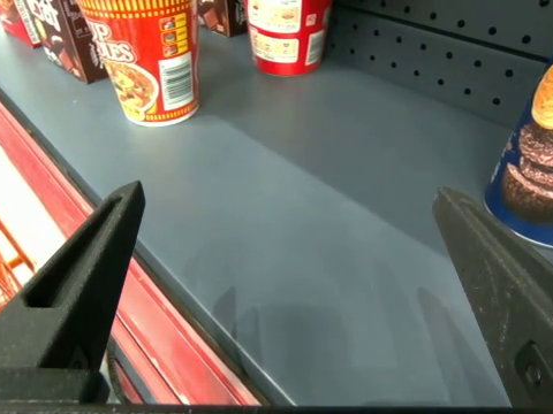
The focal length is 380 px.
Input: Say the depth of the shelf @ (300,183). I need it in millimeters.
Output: 243 millimetres
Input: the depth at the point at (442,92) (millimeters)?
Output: 353 millimetres
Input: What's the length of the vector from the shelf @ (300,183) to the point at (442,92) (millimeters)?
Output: 199 millimetres
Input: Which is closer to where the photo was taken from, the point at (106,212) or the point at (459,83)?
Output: The point at (106,212)
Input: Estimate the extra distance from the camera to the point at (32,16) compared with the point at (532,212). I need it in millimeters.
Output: 138 millimetres
